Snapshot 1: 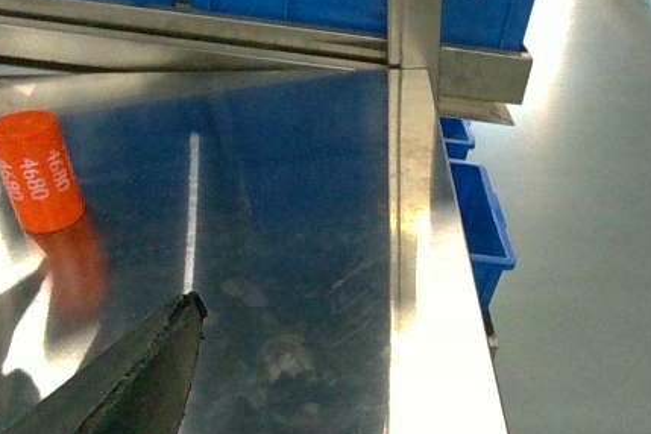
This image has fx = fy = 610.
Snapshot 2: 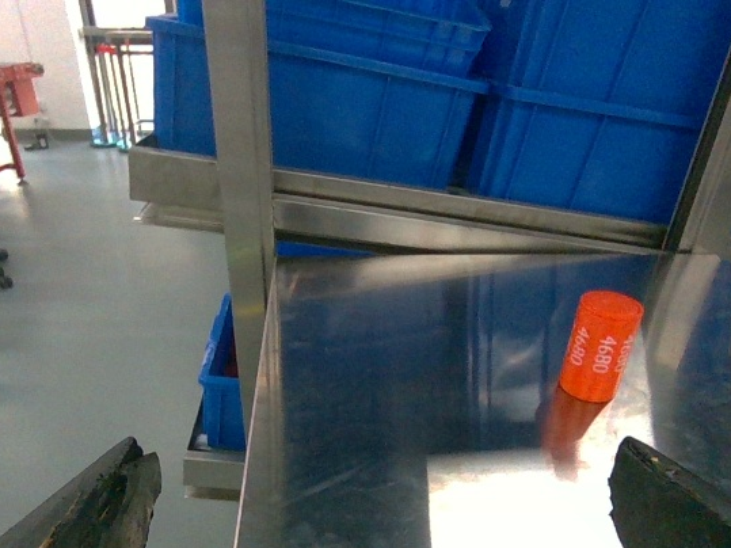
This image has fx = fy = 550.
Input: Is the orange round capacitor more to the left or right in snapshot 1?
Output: left
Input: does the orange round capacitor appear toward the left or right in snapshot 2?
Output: right
